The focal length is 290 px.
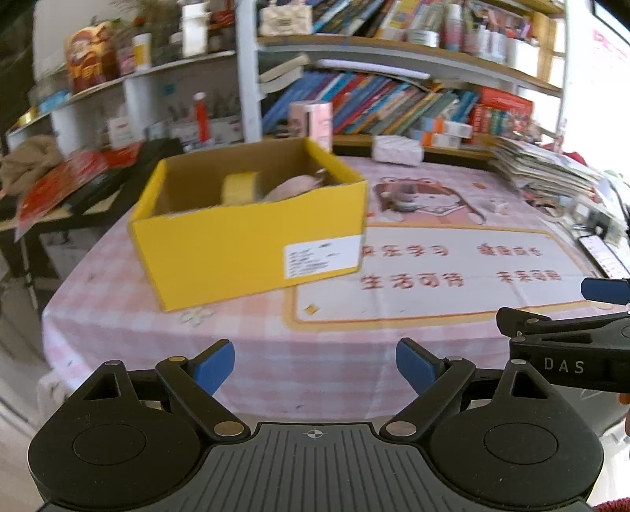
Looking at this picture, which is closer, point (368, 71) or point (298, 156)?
point (298, 156)

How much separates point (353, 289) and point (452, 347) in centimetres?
13.0

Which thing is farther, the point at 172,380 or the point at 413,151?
the point at 413,151

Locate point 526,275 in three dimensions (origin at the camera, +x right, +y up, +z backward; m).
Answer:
(0.309, -0.006, -0.353)

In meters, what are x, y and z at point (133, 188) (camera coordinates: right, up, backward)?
(-0.423, 0.192, -0.565)

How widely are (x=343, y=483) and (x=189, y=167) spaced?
46.0cm

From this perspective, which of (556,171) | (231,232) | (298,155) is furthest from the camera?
(556,171)

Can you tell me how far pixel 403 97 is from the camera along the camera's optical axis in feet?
2.311

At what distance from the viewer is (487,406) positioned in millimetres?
61

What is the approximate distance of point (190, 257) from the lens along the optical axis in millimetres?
270

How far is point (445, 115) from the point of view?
72.2 cm

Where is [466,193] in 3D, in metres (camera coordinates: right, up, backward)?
(0.329, 0.171, -0.573)

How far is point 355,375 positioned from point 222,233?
0.663 ft

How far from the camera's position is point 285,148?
1.436 ft

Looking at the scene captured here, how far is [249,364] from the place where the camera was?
11.89 inches

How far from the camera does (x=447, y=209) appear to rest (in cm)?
50.5

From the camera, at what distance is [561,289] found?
330 millimetres

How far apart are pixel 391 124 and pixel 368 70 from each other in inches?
6.94

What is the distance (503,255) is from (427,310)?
0.660ft

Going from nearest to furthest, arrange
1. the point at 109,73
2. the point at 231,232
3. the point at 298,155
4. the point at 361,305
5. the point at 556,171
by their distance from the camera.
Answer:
1. the point at 231,232
2. the point at 361,305
3. the point at 298,155
4. the point at 556,171
5. the point at 109,73

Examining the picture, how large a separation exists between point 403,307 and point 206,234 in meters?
0.219

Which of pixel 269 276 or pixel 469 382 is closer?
pixel 469 382

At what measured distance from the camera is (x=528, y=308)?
30.4cm
